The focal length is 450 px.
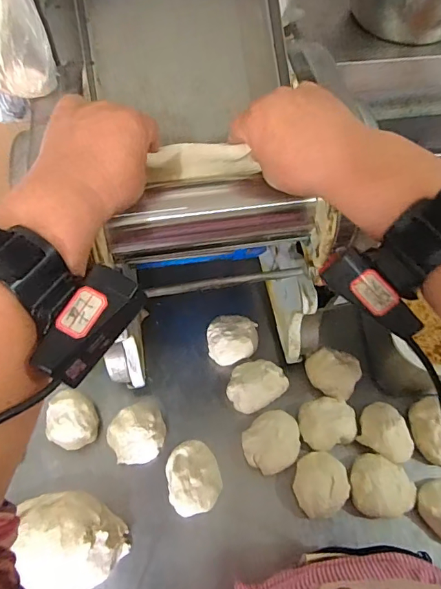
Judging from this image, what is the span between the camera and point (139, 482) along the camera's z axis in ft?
1.849

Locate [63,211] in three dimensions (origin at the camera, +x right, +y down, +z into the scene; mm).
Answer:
(-94, -49, 268)

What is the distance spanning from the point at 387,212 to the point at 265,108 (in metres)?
0.116

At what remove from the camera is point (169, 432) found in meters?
0.601

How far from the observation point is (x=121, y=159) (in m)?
0.303

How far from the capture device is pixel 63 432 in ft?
1.866

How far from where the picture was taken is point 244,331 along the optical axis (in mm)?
638

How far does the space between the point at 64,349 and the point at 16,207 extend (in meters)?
0.093

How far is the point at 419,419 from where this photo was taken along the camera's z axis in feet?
1.915

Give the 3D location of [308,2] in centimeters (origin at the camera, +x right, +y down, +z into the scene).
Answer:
(14.1, -46.7, 71.6)

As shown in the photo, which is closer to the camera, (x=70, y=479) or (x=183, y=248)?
(x=183, y=248)

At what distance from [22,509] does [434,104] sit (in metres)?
1.035

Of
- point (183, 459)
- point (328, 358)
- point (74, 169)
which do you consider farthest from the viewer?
point (328, 358)

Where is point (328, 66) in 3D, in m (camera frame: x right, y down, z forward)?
(0.101, -0.214, 0.420)

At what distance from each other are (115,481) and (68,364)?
37.8cm

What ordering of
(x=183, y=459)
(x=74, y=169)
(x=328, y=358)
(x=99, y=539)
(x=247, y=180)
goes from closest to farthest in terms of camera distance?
(x=74, y=169) < (x=247, y=180) < (x=99, y=539) < (x=183, y=459) < (x=328, y=358)

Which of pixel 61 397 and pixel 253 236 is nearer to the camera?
pixel 253 236

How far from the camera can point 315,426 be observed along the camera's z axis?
57.5cm

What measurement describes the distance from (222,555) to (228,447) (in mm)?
123

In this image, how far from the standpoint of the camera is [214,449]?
590 millimetres

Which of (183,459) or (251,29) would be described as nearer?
(251,29)

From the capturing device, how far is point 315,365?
24.55 inches

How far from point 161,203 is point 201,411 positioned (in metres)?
0.321
